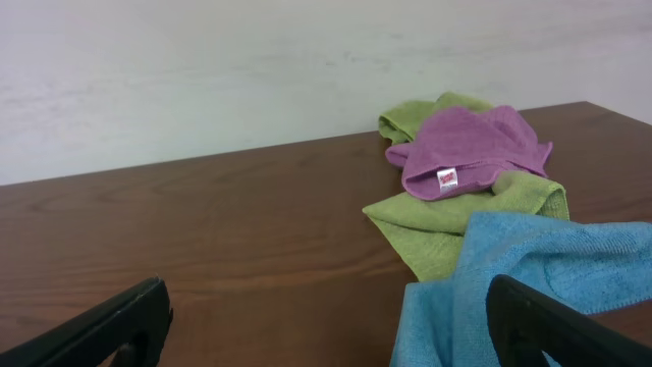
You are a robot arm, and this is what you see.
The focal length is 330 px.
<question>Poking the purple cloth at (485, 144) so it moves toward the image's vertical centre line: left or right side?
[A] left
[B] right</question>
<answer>B</answer>
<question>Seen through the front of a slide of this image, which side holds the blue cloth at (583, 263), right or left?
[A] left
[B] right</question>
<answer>B</answer>
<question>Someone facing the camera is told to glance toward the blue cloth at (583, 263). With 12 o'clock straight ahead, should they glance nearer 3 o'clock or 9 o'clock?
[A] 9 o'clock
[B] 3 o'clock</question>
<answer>A</answer>
